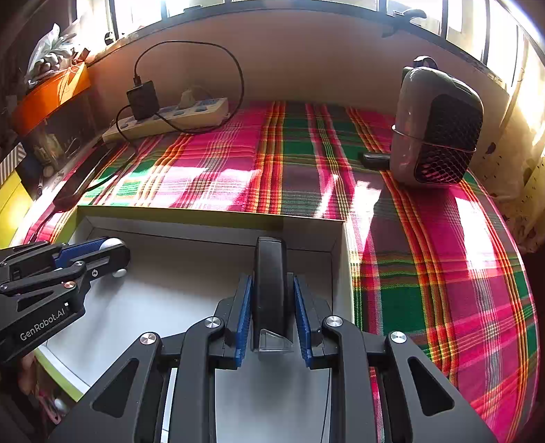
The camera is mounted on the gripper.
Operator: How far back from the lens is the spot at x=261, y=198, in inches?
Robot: Somewhere near 7.5 inches.
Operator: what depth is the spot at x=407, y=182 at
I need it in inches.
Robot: Close to 7.5 inches.
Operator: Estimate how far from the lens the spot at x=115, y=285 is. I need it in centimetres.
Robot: I'd estimate 13.1 centimetres.
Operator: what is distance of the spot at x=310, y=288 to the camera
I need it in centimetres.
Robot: It's roughly 13.2 centimetres from the lens.
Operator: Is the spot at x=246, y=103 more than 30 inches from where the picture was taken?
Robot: nope
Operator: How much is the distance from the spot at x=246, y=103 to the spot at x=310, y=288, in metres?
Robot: Best guess: 0.366 metres.
